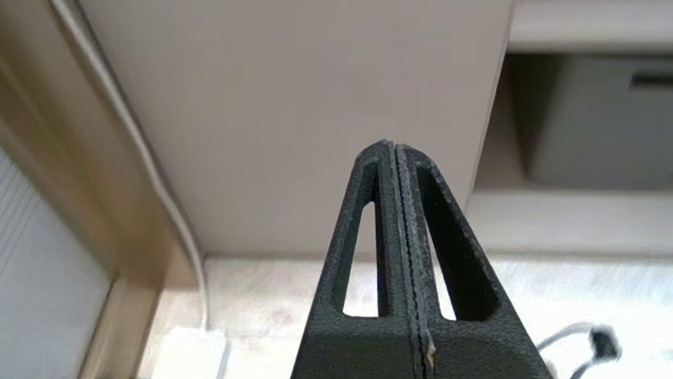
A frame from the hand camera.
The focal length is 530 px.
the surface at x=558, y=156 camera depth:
33in.
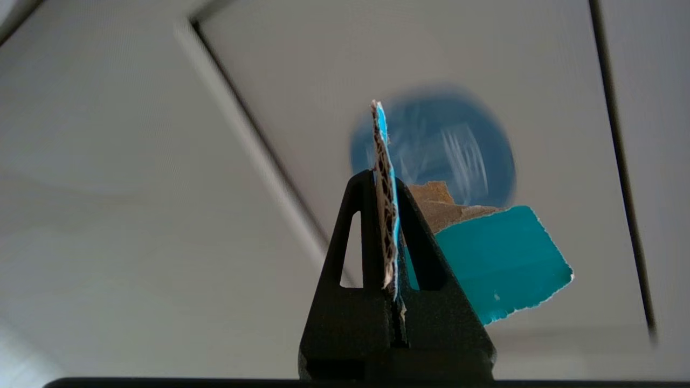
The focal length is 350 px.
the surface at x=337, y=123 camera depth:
8in.
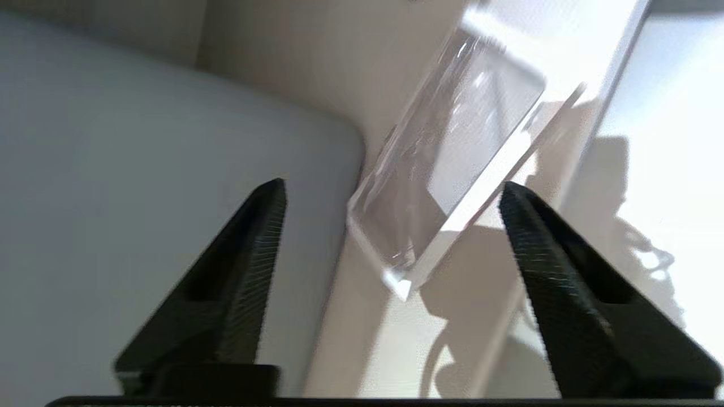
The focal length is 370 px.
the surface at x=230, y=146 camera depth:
8in.
